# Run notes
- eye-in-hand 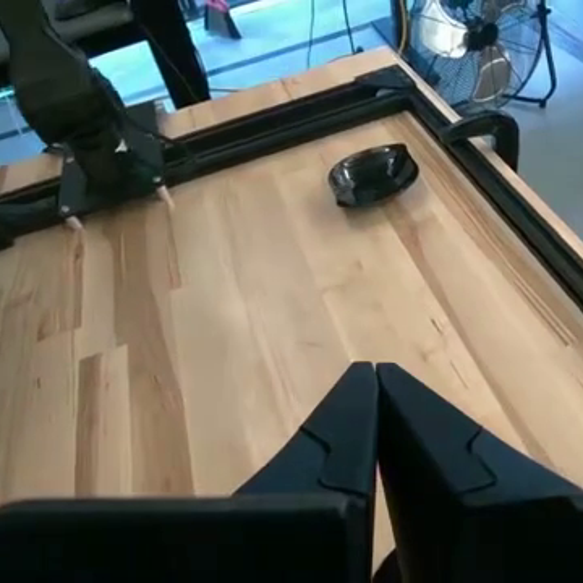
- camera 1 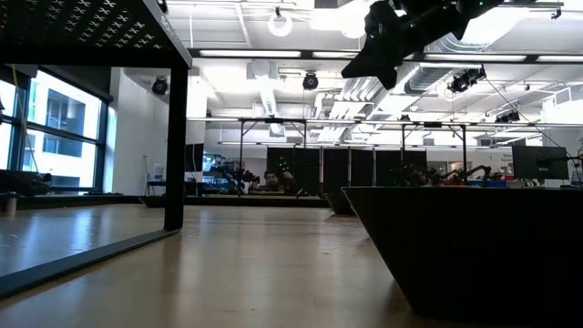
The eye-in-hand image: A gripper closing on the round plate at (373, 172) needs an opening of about 8.9 cm.
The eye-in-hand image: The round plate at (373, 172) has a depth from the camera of 53.4 cm.
